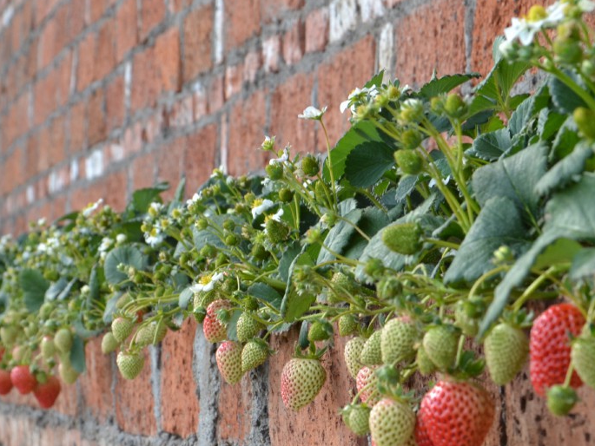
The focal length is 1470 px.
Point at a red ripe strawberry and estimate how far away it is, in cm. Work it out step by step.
Location: (554, 346)
Edges: (542, 394), (564, 304)
Span in pixels = √((564 - 542)² + (394 - 304)²) = 93 px
True span ≈ 4.1 cm
Depth = focal length · true span / span in pixels = 1470 · 4.1 / 93 = 64.8 cm
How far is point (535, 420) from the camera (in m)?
0.717
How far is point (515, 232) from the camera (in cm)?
68.7
